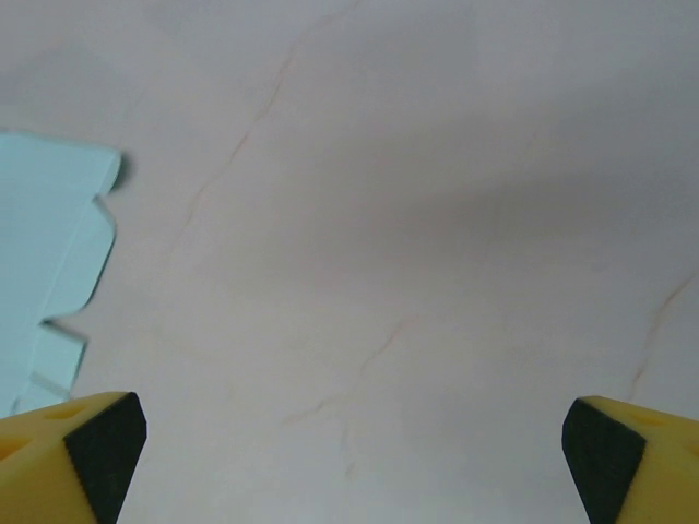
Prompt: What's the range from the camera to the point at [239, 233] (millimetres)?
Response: The camera is 272 millimetres from the point at [239, 233].

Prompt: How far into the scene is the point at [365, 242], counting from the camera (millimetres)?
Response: 239 millimetres or so.

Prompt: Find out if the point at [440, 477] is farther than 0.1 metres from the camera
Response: yep

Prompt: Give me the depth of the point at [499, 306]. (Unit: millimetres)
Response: That's 206 millimetres.

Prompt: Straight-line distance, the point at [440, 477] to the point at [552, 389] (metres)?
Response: About 0.065 metres apart.

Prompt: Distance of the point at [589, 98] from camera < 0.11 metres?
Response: nope

